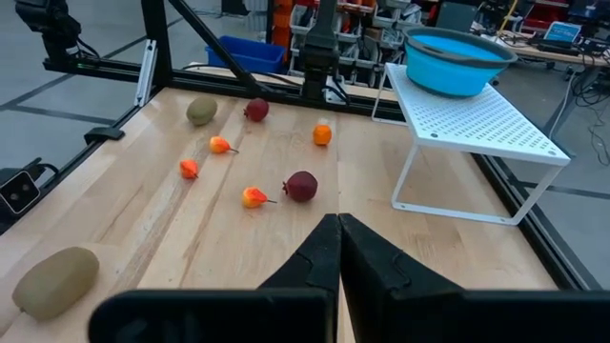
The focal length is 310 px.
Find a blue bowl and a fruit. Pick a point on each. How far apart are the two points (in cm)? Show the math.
Blue bowl: at (454, 60), depth ~ 47.2 cm
Fruit: at (299, 186), depth ~ 46.4 cm
Difference across the image ~ 30.6 cm
Depth difference = 47.2 - 46.4 = 0.8 cm
Distance = sqrt(difference across the image**2 + depth difference**2) = sqrt(30.6**2 + 0.8**2) = 30.6 cm
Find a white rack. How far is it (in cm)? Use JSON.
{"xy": [477, 124], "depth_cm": 47.5}
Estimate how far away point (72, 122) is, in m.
1.978
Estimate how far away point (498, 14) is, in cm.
237.0
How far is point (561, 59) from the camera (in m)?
2.051
